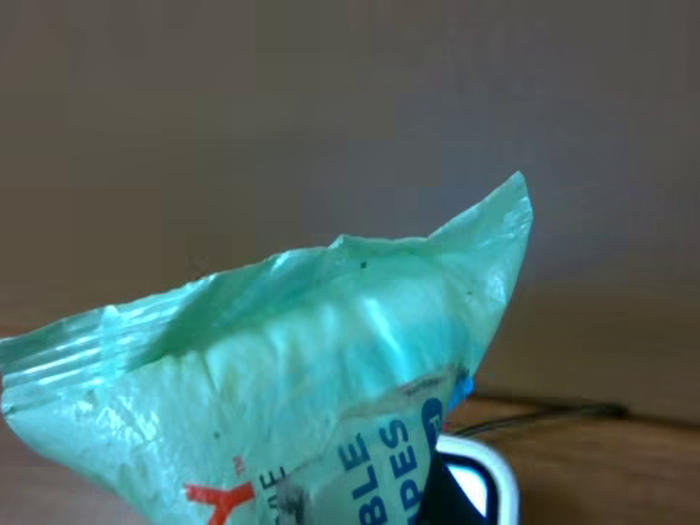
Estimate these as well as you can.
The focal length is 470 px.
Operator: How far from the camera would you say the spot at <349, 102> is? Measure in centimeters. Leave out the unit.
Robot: 16.3
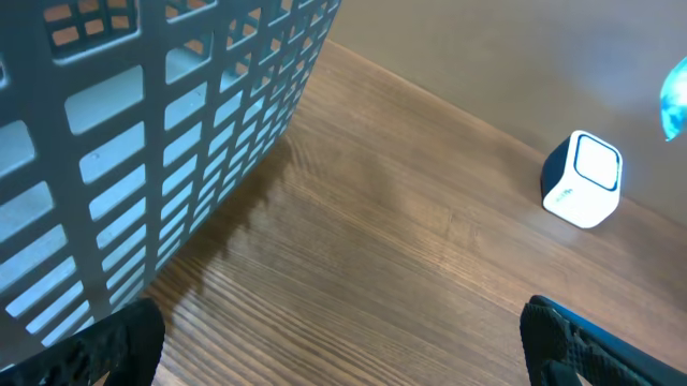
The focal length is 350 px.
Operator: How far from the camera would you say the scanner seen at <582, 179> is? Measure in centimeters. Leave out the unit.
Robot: 49.1
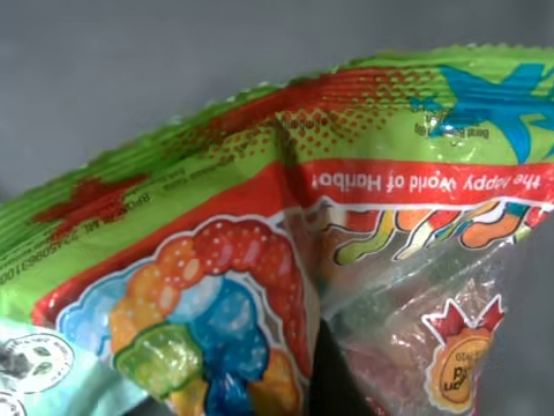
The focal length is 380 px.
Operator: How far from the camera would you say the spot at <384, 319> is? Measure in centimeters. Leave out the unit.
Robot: 11.7
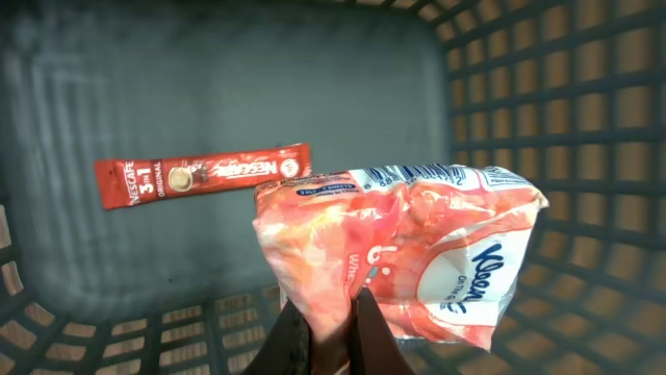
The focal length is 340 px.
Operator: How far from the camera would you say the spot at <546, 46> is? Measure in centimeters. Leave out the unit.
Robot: 25.2
